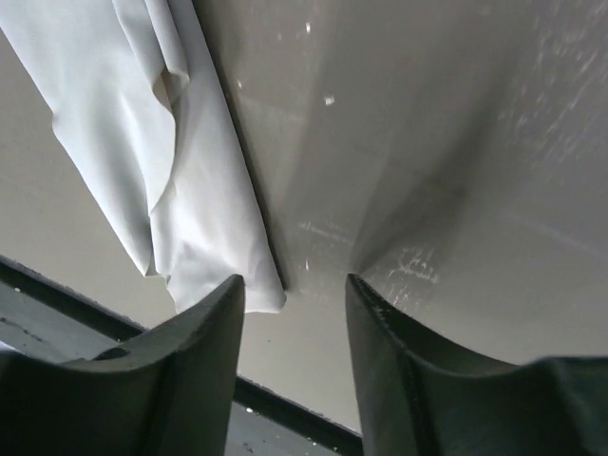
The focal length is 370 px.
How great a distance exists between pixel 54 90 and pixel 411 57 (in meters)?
0.136

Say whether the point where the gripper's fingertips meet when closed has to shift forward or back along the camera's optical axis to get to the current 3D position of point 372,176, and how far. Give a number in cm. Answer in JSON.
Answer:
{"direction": "back", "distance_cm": 2.5}

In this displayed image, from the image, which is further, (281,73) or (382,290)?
(382,290)

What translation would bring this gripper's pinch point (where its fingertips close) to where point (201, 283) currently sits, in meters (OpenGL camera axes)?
(-0.045, -0.005, -0.030)

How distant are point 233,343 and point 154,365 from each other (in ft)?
0.199

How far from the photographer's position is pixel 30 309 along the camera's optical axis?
0.298m

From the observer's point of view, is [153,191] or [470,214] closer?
[470,214]

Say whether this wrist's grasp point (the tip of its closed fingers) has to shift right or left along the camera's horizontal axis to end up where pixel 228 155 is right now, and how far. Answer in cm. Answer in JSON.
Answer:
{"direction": "left", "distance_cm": 2.4}

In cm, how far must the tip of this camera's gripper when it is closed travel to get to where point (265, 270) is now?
2.0

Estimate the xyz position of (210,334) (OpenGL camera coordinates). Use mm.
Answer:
(-23, -25, -90)

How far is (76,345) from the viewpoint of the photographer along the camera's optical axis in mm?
308

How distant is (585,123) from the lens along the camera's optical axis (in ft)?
0.308

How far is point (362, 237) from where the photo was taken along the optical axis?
0.141 meters

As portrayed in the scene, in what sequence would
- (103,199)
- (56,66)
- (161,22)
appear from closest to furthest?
(161,22) < (56,66) < (103,199)

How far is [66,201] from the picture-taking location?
194 millimetres

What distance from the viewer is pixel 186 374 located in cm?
7.2

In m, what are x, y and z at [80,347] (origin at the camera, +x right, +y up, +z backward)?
(-0.186, -0.096, -0.306)

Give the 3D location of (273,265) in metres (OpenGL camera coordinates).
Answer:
(-0.014, -0.015, -0.165)

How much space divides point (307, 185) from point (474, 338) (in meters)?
0.093

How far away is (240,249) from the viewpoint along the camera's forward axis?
0.520 ft

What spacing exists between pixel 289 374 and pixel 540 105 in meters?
0.187

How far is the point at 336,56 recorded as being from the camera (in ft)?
0.344

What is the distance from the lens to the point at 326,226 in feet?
0.470

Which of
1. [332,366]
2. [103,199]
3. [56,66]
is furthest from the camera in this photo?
[332,366]

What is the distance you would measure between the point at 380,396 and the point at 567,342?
0.311 ft

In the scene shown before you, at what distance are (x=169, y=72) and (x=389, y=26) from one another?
0.229 ft

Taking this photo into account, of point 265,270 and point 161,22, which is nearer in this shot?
point 161,22
